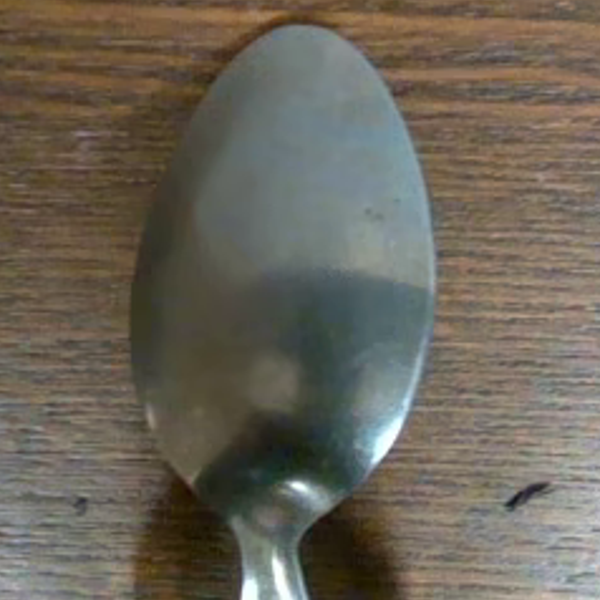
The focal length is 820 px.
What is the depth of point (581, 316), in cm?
8.5
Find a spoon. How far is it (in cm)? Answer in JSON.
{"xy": [286, 255], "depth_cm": 7.5}
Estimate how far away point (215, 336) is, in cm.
7.7
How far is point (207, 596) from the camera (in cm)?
9.9
